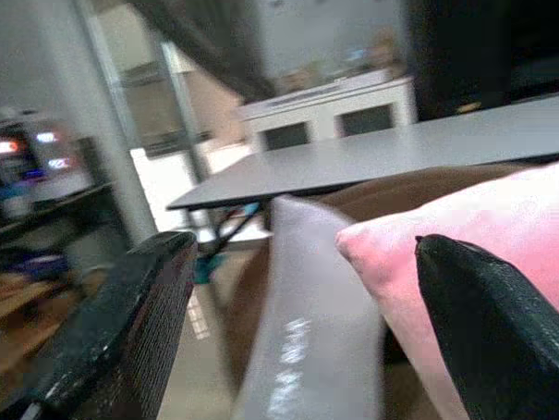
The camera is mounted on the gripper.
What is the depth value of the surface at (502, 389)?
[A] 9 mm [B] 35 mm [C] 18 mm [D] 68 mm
D
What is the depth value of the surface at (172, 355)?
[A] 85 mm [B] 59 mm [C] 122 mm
A
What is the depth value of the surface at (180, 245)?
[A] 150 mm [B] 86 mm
B
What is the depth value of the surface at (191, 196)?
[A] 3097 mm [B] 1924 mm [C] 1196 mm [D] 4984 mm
C
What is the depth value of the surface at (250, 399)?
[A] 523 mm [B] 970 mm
A
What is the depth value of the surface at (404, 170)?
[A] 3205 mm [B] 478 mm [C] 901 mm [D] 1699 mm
C
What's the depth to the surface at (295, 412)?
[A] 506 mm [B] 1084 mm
A
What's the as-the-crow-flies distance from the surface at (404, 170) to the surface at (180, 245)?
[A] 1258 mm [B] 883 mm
B
